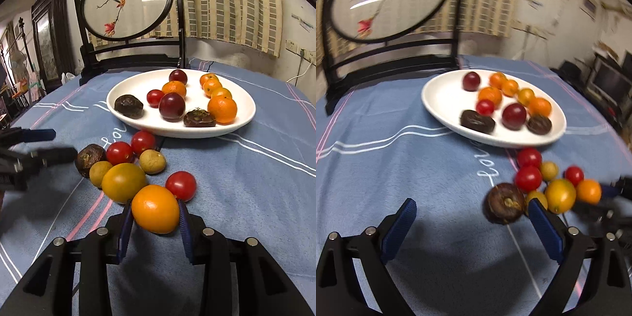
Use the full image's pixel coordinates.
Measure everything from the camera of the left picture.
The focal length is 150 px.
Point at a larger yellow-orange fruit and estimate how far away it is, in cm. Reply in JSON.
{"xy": [124, 182], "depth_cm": 11.9}
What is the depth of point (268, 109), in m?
0.239
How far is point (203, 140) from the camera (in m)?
0.188
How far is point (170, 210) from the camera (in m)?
0.098
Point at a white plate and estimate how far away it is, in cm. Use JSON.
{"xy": [239, 124], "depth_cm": 15.3}
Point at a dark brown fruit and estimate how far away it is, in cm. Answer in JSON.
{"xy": [88, 157], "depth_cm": 16.0}
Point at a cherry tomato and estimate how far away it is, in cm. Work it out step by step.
Pixel: (181, 186)
Opposite edges: (172, 173), (193, 196)
Span in the image = sqrt((193 - 172)**2 + (196 - 173)**2) = 31 px
True span ~ 2.8 cm
Depth = focal length * true span / span in the image = 150 * 2.8 / 31 = 13.5 cm
